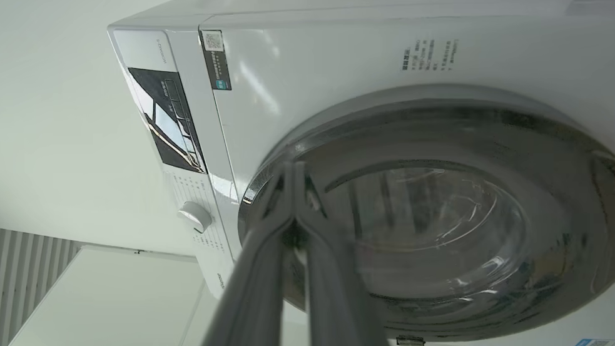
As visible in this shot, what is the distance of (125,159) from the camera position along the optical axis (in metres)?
1.32

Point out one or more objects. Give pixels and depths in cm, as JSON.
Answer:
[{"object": "white knob", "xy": [194, 216], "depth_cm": 49.1}]

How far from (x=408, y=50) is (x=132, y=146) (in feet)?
4.21

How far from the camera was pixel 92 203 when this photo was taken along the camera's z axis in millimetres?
1571

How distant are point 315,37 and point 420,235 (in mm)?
370

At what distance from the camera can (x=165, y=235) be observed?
1667 millimetres

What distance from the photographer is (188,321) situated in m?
1.45

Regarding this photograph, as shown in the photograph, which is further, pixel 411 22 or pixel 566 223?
pixel 566 223

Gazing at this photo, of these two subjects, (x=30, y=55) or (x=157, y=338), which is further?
(x=157, y=338)

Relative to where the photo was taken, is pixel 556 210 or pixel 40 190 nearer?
pixel 556 210

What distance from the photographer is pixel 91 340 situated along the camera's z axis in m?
1.37

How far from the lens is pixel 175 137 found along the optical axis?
0.41m

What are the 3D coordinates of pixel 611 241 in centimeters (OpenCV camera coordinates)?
(33.8, 7.7, 35.0)

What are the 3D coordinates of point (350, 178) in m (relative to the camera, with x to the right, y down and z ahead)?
(0.052, 0.005, 0.379)

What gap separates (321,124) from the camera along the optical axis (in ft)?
1.04

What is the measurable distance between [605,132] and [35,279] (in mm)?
2827

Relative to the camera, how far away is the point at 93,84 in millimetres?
1080

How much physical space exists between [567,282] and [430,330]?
0.756ft
